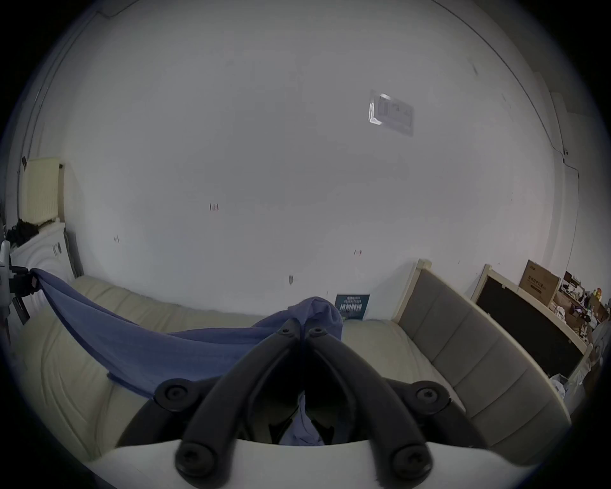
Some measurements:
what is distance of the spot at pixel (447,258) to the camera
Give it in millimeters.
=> Estimated at 831 millimeters.
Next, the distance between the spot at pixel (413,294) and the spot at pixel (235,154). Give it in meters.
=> 0.976 meters or so.
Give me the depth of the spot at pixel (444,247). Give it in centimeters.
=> Its depth is about 80.5 centimeters.
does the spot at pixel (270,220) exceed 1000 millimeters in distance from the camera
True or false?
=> False
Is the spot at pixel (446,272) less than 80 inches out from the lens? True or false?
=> True
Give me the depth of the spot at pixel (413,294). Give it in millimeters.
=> Estimated at 742 millimeters.
